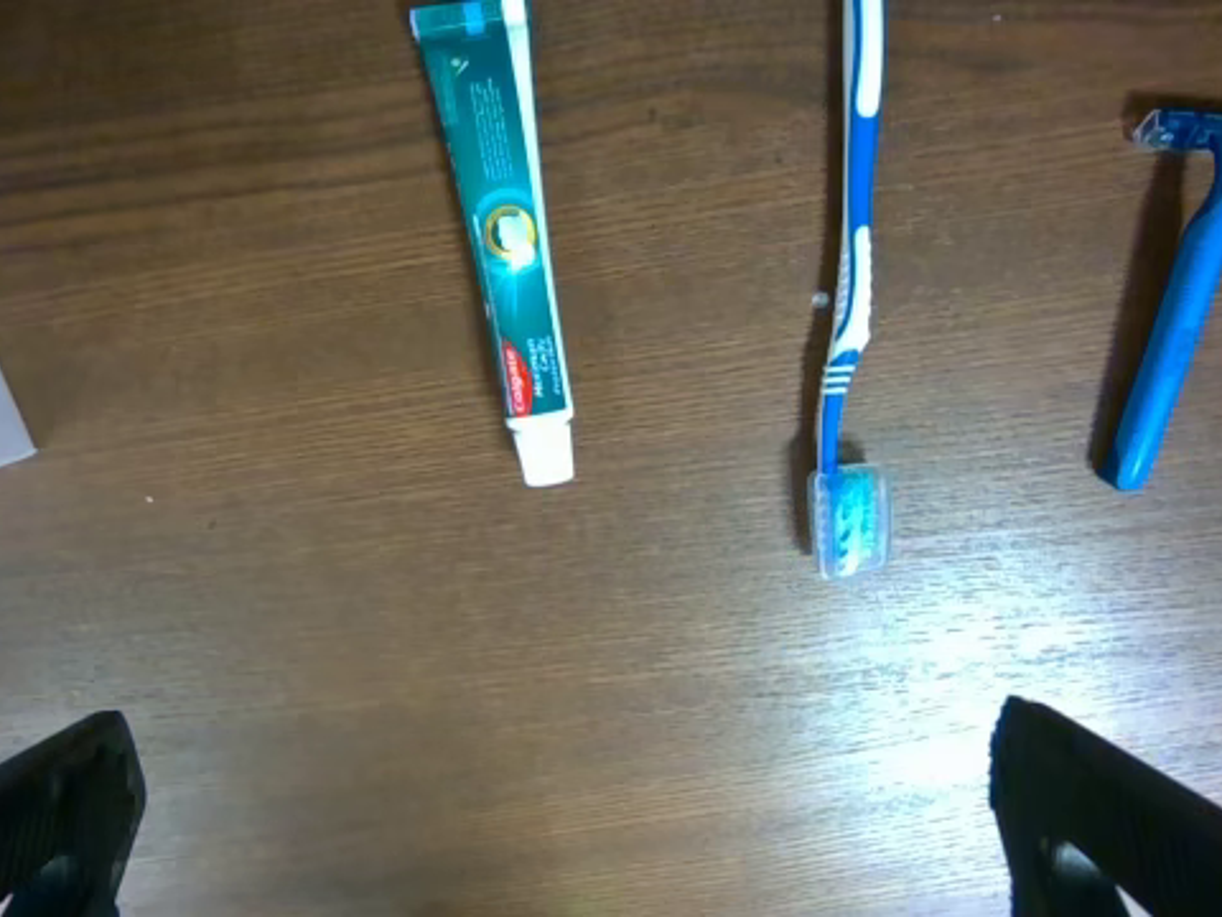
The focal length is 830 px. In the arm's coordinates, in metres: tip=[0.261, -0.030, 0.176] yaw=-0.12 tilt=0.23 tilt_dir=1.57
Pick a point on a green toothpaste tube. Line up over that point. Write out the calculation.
Green toothpaste tube: at (472, 36)
Spot straight below the gripper: (552, 460)
Error right in the picture ≈ -0.024 m
Error up in the picture ≈ 0.125 m
Picture right, in the arm's axes = (cos(yaw), sin(yaw)) = (cos(-0.12), sin(-0.12)) = (0.993, -0.120)
Picture up, in the arm's axes = (-sin(yaw), cos(yaw)) = (0.120, 0.993)
Move = error right × picture right + error up × picture up = -0.024 × (0.993, -0.120) + 0.125 × (0.120, 0.993) = (-0.009, 0.127) m
Goal = tip + move = (0.261, -0.030) + (-0.009, 0.127) = (0.252, 0.097) m
Length of the move = √((-0.009)² + 0.127²) = 0.127 m
Lined up already (within 0.02 m)? 0.127 ≥ 0.02, so no
